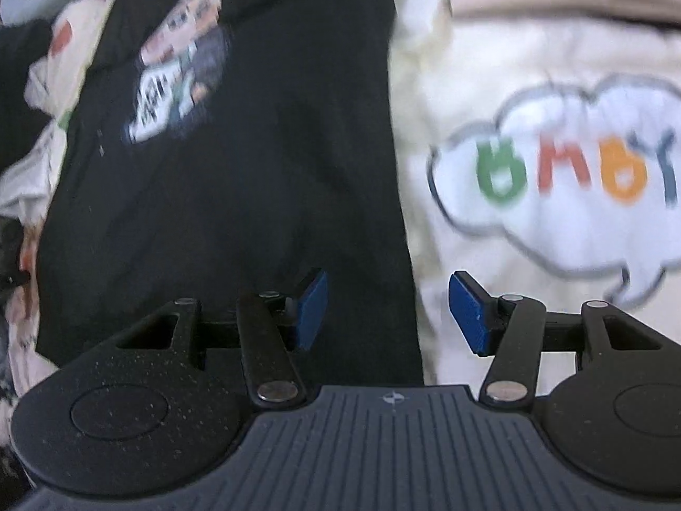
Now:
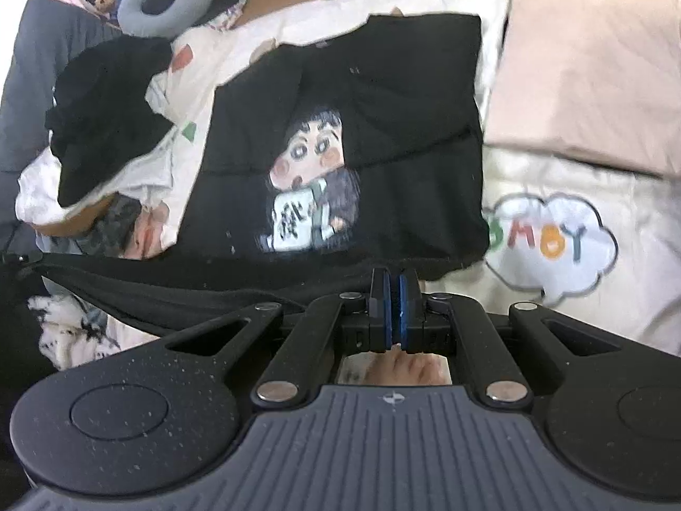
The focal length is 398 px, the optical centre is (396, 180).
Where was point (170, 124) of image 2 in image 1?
[48, 118]
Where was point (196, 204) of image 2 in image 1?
[68, 211]
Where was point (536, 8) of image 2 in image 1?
out of view
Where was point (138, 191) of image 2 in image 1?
[16, 206]
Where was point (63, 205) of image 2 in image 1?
out of view
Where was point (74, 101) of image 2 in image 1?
out of view
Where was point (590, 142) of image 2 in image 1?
out of view
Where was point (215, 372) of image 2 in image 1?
on the gripper
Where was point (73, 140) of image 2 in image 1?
out of view
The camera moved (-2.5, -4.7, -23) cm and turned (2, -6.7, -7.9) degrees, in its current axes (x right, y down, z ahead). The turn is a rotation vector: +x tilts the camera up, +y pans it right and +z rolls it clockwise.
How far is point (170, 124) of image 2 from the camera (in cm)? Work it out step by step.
Same point in image 1: (48, 118)
Lens distortion: too large to triangulate
Depth ≈ 81.4 cm
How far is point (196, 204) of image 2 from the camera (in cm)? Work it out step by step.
Same point in image 1: (68, 211)
Lens distortion: too large to triangulate
Depth ≈ 68.2 cm
